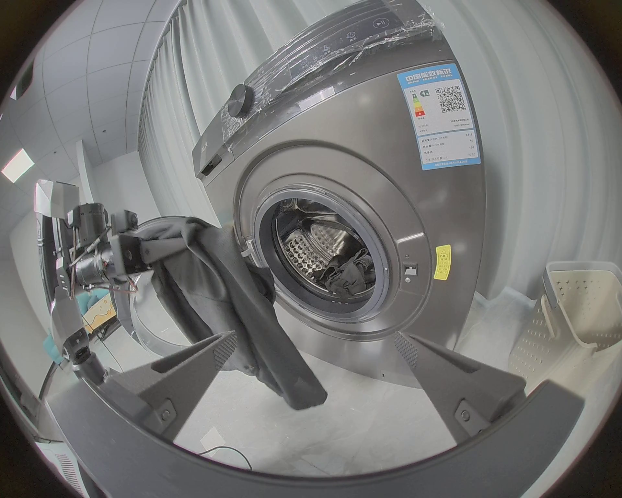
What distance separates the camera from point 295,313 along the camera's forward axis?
490mm

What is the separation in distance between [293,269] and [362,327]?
0.252m

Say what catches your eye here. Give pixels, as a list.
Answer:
- cream laundry basket [584,312]

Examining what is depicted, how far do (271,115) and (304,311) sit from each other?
453 millimetres

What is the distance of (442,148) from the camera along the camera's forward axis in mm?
131

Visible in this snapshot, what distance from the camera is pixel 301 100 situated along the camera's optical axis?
17.6 centimetres

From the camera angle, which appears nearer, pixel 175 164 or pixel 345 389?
pixel 345 389

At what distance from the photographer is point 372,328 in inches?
13.22

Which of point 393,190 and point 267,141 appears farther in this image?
point 267,141

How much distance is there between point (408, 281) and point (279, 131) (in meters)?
0.302

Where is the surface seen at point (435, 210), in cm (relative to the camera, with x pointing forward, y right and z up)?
(16.7, 14.6, 4.4)

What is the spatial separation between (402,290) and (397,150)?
20.9cm

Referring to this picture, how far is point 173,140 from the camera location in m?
1.136

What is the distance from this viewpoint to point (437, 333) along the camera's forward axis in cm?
24.1

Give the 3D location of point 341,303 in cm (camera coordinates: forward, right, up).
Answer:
(41.6, 7.9, -14.3)

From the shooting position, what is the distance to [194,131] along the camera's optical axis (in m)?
0.920

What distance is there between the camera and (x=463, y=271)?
175mm

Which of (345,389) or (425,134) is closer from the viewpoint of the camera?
(425,134)
